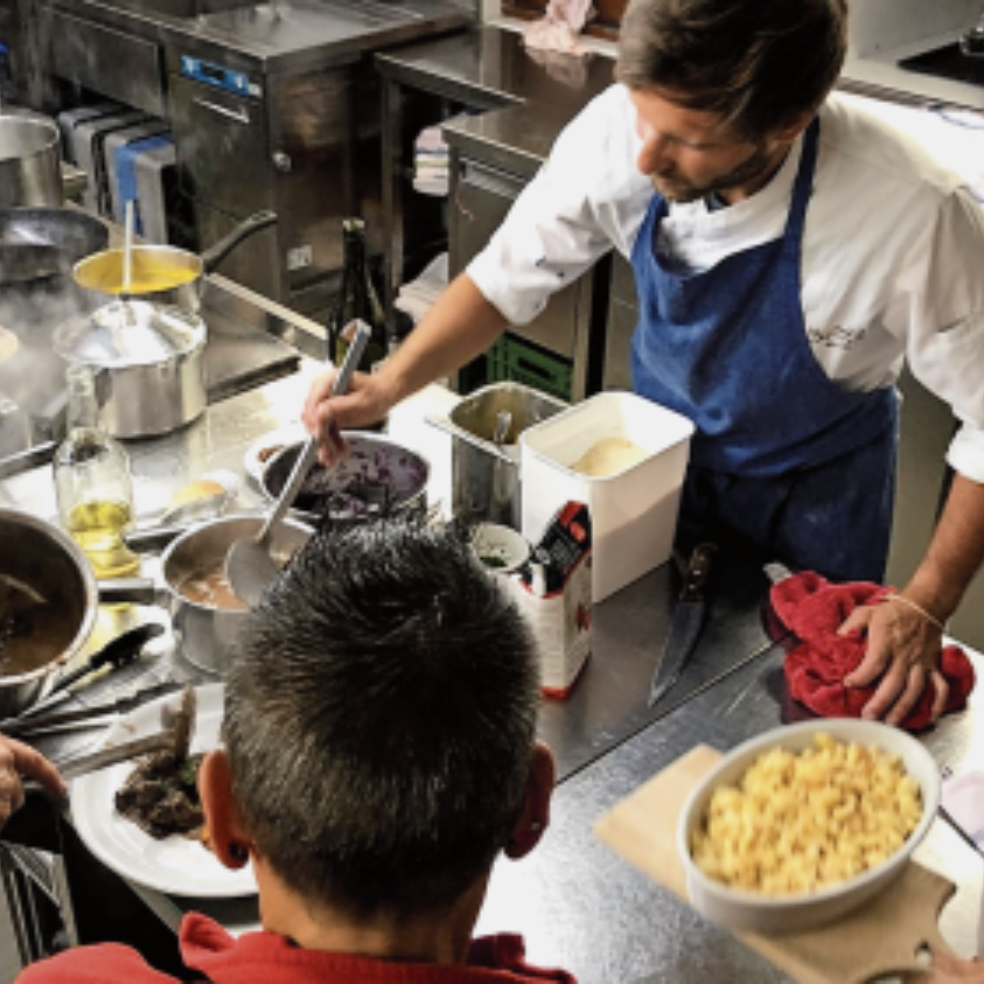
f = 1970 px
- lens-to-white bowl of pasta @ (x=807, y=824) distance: 1.63m
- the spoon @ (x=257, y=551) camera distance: 2.01m
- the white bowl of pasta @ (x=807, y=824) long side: 0.23m
